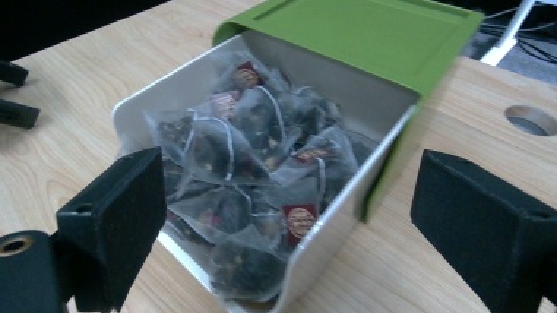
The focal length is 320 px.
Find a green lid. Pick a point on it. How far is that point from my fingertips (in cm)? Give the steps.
Where the fingertips would meet: at (281, 176), depth ≈ 11.2 cm
Green lid: at (392, 32), depth ≈ 21.5 cm
Ahead = object depth − fingertip depth = 21.5 − 11.2 = 10.3 cm
Right of the fingertips ≈ 8.4 cm
Down from the fingertips ≈ -9.0 cm
Distance = √(ahead² + right² + down²) = √(10.3² + 8.4² + (-9.0)²) = 16.1 cm
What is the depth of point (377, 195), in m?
0.19
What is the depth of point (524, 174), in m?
0.29
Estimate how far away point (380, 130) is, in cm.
22.0
